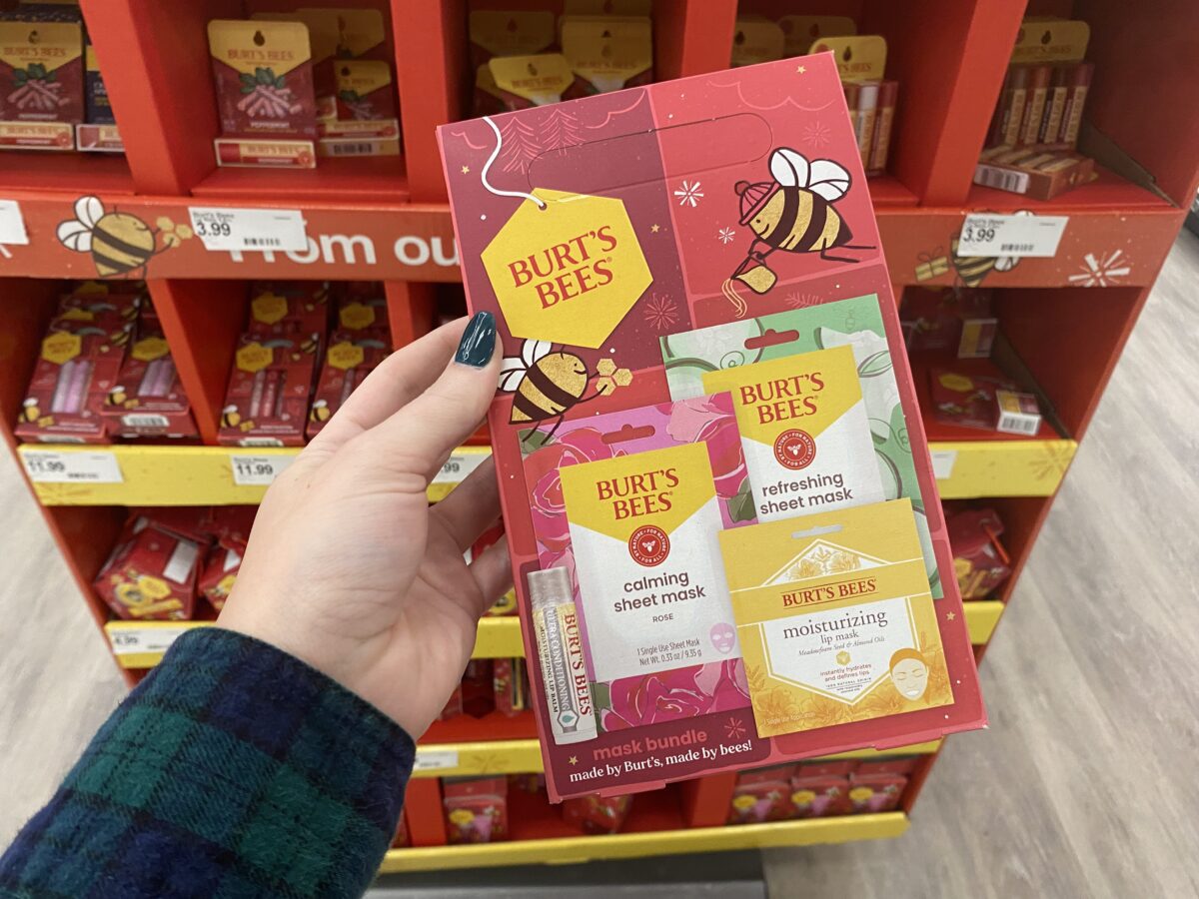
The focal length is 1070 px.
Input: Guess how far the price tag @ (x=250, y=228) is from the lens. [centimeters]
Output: 67.6 cm
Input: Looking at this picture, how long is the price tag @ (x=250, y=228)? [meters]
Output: 0.073 m
